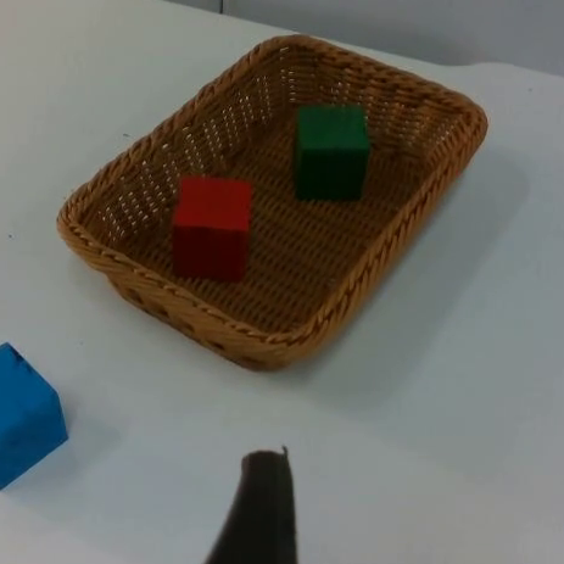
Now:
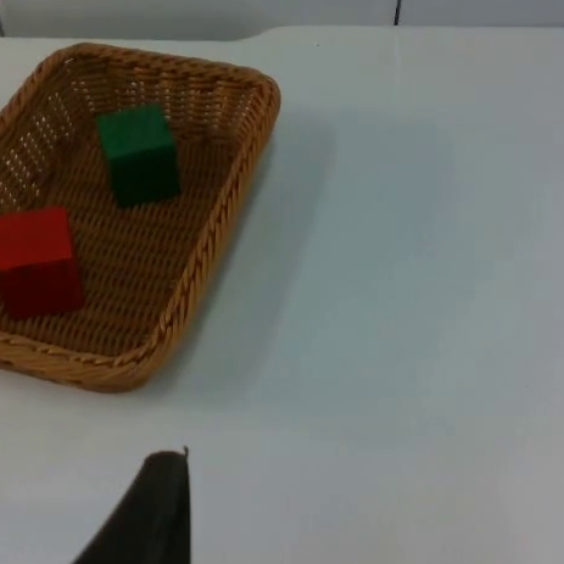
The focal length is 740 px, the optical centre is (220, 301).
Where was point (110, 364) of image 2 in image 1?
[262, 339]
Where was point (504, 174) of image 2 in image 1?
out of view
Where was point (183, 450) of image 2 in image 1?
[304, 441]
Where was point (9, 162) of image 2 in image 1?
[207, 130]
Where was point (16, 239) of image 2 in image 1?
[201, 201]
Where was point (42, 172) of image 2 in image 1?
[232, 147]
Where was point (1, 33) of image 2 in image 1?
[221, 11]
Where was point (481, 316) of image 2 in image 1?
out of view
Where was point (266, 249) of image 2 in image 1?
[430, 273]
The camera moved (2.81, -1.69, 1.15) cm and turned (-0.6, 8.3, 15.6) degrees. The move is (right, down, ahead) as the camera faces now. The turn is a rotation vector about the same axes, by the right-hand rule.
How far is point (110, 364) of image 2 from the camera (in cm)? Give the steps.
In image 1: (262, 339)
Lens distortion: small
Corrected for the turn = (262, 339) rotated by (0.6, -8.3, -15.6) degrees = (164, 333)
Parallax in x = 164 − 110 = 54 px
Pixels from centre = 164 − 220 = -56 px
Depth = (focal length × move right − pixels from centre × move ahead) ÷ parallax = (740 × 2.81 − (-56) × 1.15) ÷ 54 = (2079.4 − (-64.4)) ÷ 54 = 2143.8 ÷ 54 = 39.7 cm
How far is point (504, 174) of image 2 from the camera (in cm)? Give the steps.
In image 1: out of view, so can't triangulate
Depth by eye ≈ 57.8 cm
